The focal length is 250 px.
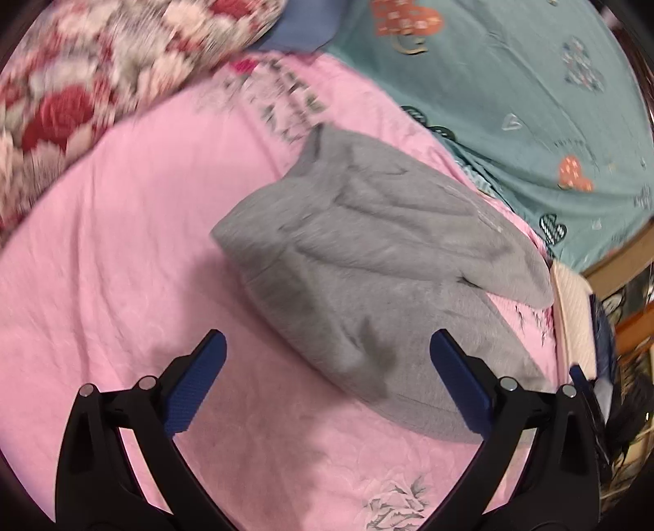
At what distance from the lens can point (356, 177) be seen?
25.2cm

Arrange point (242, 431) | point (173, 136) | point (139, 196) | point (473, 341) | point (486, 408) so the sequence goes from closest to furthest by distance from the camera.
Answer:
point (486, 408)
point (242, 431)
point (139, 196)
point (173, 136)
point (473, 341)

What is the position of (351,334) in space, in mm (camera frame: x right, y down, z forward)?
(19, 58, 190)

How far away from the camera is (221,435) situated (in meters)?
0.125

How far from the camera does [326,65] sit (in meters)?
0.367

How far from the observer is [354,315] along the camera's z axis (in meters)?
0.200

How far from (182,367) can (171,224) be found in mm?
148

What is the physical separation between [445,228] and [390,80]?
0.392m

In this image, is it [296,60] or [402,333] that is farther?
[296,60]

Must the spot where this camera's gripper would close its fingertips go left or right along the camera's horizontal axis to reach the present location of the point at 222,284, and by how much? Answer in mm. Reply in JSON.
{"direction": "left", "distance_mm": 80}

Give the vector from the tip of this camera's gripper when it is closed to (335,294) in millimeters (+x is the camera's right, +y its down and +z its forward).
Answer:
(7, -8, 66)

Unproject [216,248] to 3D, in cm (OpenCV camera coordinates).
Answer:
(-9.0, -0.9, 19.1)

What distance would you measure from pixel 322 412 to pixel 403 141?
1.362 ft

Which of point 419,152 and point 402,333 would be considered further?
point 419,152

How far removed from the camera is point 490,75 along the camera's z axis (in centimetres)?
33.5

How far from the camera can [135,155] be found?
0.600 ft

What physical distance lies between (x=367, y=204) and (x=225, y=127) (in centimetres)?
18.7

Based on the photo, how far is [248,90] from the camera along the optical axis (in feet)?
0.941

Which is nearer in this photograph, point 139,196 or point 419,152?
point 139,196

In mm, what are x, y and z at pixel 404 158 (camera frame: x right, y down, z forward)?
(111, -146, 330)

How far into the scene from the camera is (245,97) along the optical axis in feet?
0.914

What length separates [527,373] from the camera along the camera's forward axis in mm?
297

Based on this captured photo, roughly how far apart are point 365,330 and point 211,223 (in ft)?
0.517

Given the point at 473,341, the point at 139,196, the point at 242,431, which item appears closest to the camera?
the point at 242,431

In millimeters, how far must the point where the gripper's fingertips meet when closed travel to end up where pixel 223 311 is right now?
89

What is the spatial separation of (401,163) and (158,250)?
30.8cm

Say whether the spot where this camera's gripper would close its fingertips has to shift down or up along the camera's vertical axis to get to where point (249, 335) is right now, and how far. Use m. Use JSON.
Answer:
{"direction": "down", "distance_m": 0.022}
